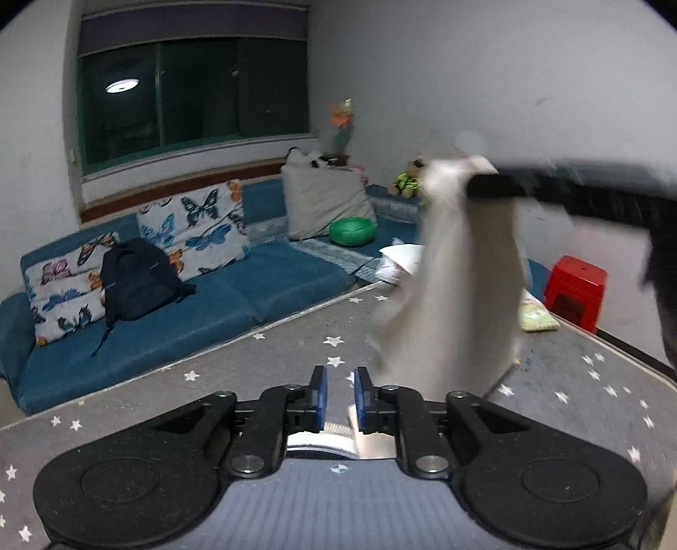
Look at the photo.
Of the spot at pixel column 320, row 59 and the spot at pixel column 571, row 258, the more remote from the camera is the spot at pixel column 320, row 59.
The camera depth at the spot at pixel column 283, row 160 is 2.2 m.
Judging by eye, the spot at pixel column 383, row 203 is 2.0 m from the camera.
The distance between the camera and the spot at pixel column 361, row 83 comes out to 2.0 m.
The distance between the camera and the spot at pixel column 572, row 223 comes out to 1.3 m.
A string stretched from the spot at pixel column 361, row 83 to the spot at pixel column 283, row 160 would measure 0.9 m.
